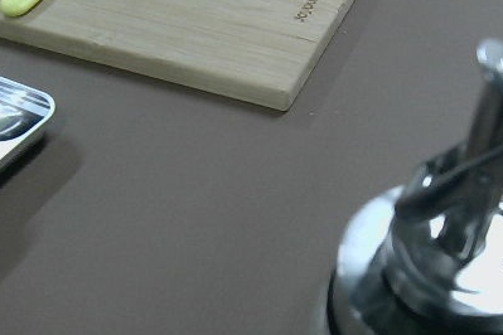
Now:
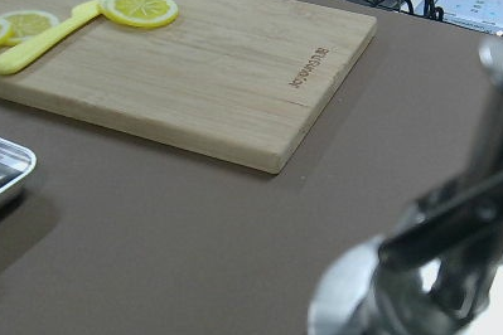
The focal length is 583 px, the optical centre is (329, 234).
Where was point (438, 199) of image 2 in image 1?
[443, 163]
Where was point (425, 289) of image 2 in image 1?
[433, 236]
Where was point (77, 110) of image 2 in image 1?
[87, 51]
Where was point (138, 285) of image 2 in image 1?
[162, 222]
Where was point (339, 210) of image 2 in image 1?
[348, 146]
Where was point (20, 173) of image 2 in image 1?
[42, 117]
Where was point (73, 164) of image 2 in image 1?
[89, 106]
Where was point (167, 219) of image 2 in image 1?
[183, 159]
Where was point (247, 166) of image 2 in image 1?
[257, 104]
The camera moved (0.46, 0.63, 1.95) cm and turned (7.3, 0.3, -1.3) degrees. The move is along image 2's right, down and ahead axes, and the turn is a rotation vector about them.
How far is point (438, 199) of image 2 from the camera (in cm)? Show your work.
In image 1: (443, 163)
Lens distortion: small
With the camera's turn undone = (443, 163) rotated by (-7.3, -0.3, 1.3) degrees = (440, 240)
Disparity in y = 240 - 199 = 41 px
Pixels from centre = 240 - 234 = 6 px
Depth = (focal length * move down - pixels from centre * move ahead) / disparity = (583 * 0.63 - 6 * 1.95) / 41 = (367.29 - 11.7) / 41 = 355.59 / 41 = 8.7 cm
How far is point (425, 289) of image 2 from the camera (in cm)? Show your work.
In image 1: (433, 236)
Lens distortion: small
With the camera's turn undone = (433, 236) rotated by (-7.3, -0.3, 1.3) degrees = (430, 313)
Disparity in y = 313 - 289 = 24 px
Pixels from centre = 313 - 234 = 79 px
Depth = (focal length * move down - pixels from centre * move ahead) / disparity = (583 * 0.63 - 79 * 1.95) / 24 = (367.29 - 154.05) / 24 = 213.24 / 24 = 8.9 cm
